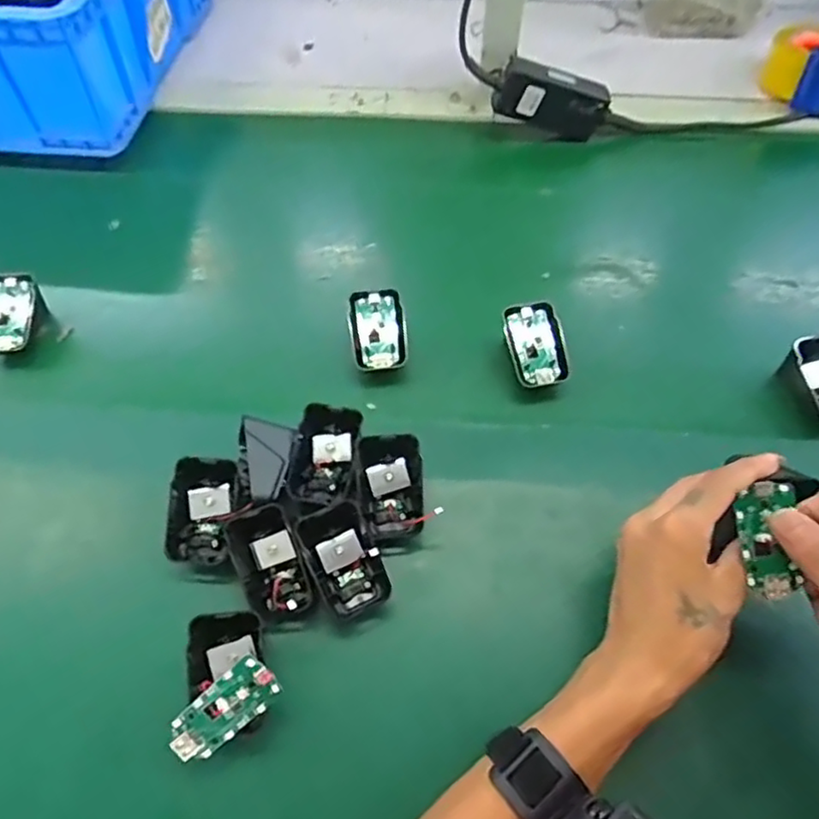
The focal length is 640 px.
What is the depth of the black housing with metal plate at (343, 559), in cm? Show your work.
Edges: (320, 509), (367, 610)
True span ≈ 7.3 cm
Apparent span = √((367 − 320)² + (610 − 509)²) = 111 px
Distance = focal length × true span ÷ apparent span = 640 × 7.3 ÷ 111 = 42.1 cm
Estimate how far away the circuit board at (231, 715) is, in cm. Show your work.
Edges: (174, 754), (271, 670)
True span ≈ 7.3 cm
Apparent span = √((271 − 174)² + (754 − 670)²) = 128 px
Distance = focal length × true span ÷ apparent span = 640 × 7.3 ÷ 128 = 36.5 cm
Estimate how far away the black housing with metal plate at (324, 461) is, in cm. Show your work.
Edges: (335, 406), (316, 506)
True span ≈ 7.3 cm
Apparent span = √((335 − 316)² + (506 − 406)²) = 102 px
Distance = focal length × true span ÷ apparent span = 640 × 7.3 ÷ 102 = 45.8 cm
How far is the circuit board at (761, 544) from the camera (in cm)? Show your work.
Edges: (759, 481), (778, 600)
True span ≈ 6.8 cm
Apparent span = √((778 − 759)² + (600 − 481)²) = 121 px
Distance = focal length × true span ÷ apparent span = 640 × 6.8 ÷ 121 = 36.0 cm
